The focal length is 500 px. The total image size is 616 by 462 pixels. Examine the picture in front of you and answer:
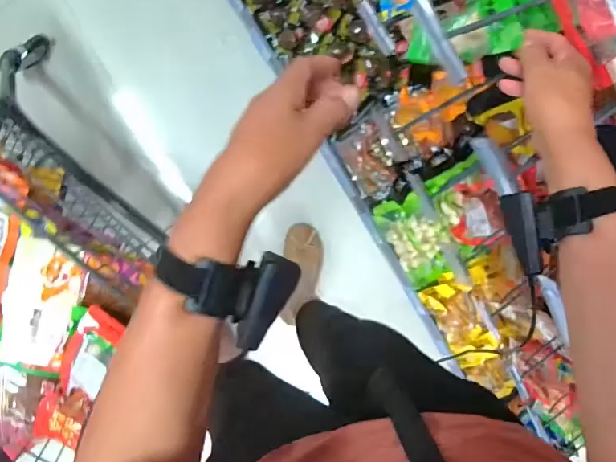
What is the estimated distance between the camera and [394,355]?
2.446 feet

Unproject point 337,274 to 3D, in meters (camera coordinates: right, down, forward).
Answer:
(0.074, 0.107, 1.229)

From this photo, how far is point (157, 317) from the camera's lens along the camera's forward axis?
303 millimetres

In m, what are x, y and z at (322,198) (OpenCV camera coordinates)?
(0.034, -0.080, 1.214)

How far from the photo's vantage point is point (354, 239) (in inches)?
47.04

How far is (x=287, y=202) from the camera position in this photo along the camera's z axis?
122.4cm

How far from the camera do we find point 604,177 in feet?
1.057

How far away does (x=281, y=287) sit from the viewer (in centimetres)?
35.4

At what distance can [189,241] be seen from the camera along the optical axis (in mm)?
314

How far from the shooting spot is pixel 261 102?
1.169 feet

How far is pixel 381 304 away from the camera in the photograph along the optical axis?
1.177m

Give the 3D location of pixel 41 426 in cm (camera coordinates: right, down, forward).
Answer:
(-42.9, 28.1, 64.7)
